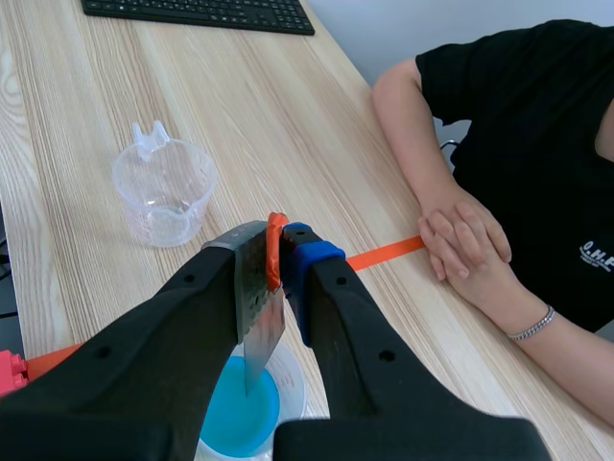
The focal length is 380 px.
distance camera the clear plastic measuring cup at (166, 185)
about 43.3cm
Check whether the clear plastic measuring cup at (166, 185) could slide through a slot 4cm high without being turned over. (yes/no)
no
